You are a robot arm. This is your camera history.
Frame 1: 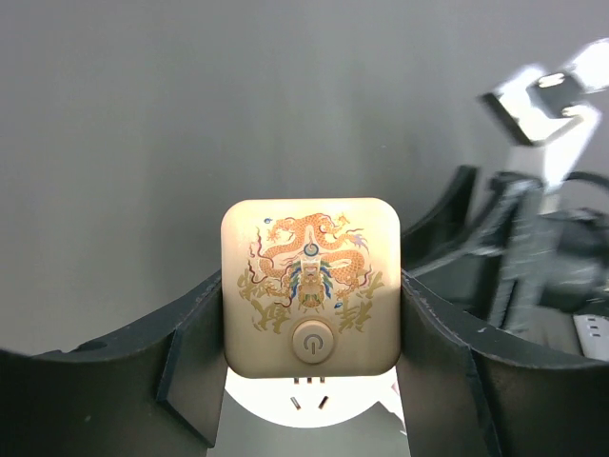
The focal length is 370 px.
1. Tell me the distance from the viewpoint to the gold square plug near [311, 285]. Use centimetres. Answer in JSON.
{"estimate_cm": 11.3}
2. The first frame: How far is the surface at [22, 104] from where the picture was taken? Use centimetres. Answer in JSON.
{"estimate_cm": 27.7}
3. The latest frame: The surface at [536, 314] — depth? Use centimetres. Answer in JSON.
{"estimate_cm": 32.1}
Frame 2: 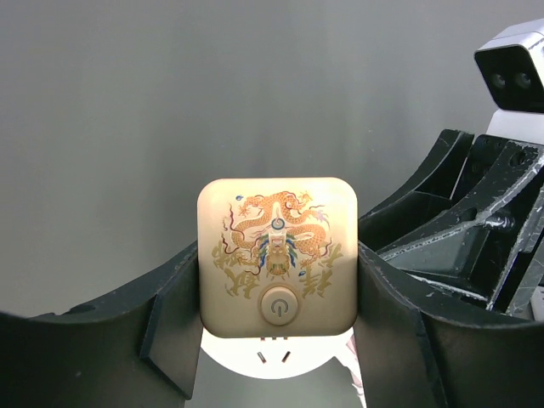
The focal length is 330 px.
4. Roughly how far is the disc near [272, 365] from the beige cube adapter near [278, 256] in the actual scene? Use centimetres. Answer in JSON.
{"estimate_cm": 10.2}
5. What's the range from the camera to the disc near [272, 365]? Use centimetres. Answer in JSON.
{"estimate_cm": 18.7}
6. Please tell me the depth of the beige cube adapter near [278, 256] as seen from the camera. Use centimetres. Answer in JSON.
{"estimate_cm": 11.6}
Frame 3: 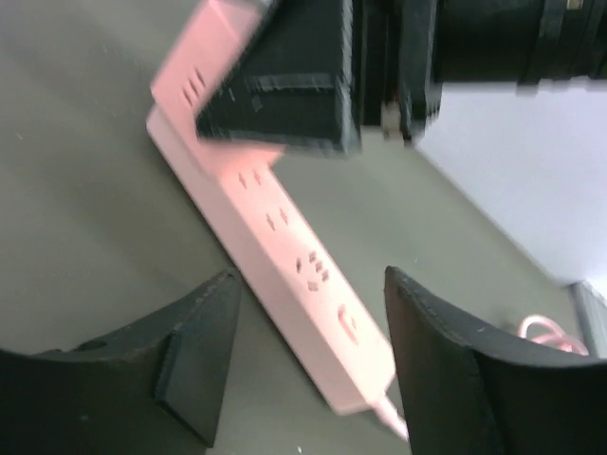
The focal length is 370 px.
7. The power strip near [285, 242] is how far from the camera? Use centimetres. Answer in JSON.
{"estimate_cm": 19.3}
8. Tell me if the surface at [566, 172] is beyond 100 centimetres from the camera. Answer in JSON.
{"estimate": false}
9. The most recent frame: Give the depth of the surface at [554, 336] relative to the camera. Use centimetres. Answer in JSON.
{"estimate_cm": 39.4}
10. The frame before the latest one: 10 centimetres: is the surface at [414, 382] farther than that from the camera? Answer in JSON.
{"estimate": false}
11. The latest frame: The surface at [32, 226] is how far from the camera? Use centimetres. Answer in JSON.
{"estimate_cm": 15.9}
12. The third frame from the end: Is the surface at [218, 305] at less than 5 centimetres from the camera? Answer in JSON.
{"estimate": false}
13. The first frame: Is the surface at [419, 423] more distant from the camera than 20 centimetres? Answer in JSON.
{"estimate": false}
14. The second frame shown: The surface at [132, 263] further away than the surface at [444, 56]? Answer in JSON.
{"estimate": false}
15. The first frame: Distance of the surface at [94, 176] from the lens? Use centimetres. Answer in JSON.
{"estimate_cm": 27.6}
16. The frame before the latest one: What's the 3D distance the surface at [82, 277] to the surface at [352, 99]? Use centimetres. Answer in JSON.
{"estimate_cm": 30.2}
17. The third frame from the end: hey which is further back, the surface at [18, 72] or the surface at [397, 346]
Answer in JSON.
{"estimate": "surface at [18, 72]"}
